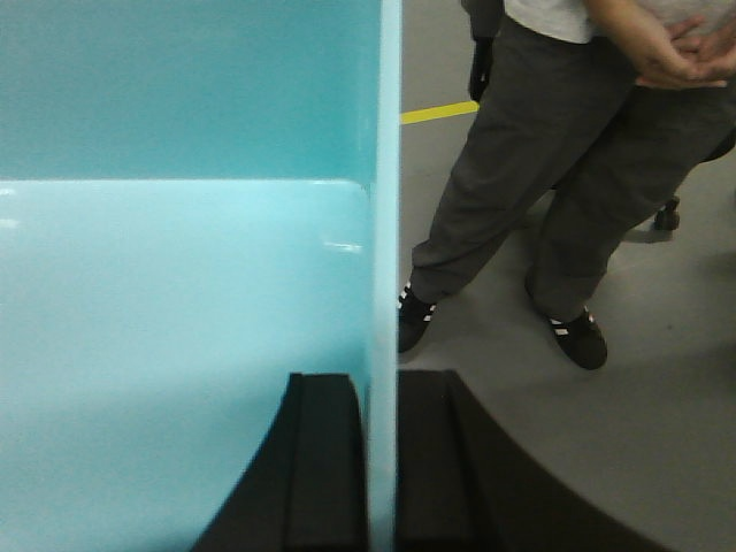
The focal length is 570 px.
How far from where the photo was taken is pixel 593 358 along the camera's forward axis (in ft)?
4.237

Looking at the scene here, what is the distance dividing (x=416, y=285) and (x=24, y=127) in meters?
1.083

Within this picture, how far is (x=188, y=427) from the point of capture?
20.9cm

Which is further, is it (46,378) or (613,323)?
(613,323)

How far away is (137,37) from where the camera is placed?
0.208 meters

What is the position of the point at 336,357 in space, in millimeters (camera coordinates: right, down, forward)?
(-12, 40, 229)

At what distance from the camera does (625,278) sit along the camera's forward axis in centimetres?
142.8

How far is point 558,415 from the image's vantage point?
121.5 cm

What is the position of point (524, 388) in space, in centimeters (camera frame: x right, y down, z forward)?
(34.5, 28.7, 125.1)

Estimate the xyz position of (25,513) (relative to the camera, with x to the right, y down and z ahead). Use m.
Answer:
(-0.113, 0.085, 0.189)

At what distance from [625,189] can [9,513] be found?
89.7 centimetres

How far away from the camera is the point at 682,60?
600mm

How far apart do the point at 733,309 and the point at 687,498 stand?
0.450 m

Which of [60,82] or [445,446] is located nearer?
[445,446]

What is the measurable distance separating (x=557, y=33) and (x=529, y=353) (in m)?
0.812

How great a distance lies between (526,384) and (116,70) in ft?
3.887

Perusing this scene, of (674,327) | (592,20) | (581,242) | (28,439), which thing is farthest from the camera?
(674,327)

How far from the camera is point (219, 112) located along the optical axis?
22.6 centimetres

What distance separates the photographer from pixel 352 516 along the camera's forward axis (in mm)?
75

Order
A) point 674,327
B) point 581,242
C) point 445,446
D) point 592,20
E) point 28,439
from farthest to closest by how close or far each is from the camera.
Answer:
point 674,327
point 581,242
point 592,20
point 28,439
point 445,446

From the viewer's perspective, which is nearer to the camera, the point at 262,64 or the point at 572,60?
the point at 262,64

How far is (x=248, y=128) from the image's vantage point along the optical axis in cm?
23.2

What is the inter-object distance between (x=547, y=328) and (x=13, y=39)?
4.237 ft
